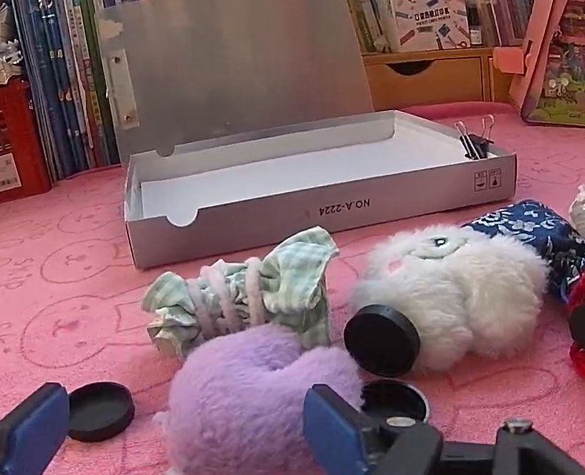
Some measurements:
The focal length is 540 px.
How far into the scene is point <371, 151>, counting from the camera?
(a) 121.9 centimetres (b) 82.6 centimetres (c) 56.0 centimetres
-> c
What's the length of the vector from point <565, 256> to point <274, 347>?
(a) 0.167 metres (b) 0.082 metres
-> a
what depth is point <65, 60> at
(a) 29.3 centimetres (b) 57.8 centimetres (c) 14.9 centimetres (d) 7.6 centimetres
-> b
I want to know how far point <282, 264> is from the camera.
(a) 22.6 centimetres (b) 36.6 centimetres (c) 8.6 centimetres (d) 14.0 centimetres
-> a
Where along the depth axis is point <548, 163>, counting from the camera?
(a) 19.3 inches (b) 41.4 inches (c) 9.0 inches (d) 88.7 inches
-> a
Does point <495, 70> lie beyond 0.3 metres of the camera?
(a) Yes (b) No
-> a
